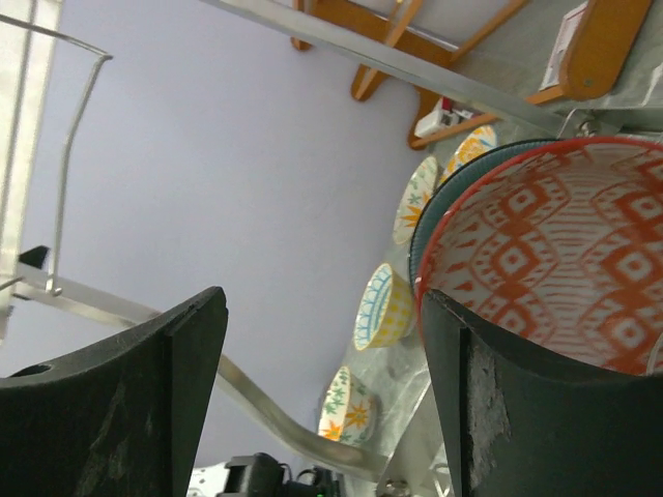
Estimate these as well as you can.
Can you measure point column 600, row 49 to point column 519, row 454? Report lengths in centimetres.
A string stretched from point column 600, row 49 to point column 519, row 454 would measure 33.6 cm.
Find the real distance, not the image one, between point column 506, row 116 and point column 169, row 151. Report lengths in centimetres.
Straight-line distance, point column 506, row 116 to point column 169, row 151: 69.1 cm.
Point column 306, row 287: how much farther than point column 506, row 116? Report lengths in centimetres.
The camera's distance to point column 306, row 287 is greater than its distance to point column 506, row 116 by 60.9 cm.
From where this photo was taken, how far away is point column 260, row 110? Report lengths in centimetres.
Point column 260, row 110 appears at a camera distance of 76.6 cm.
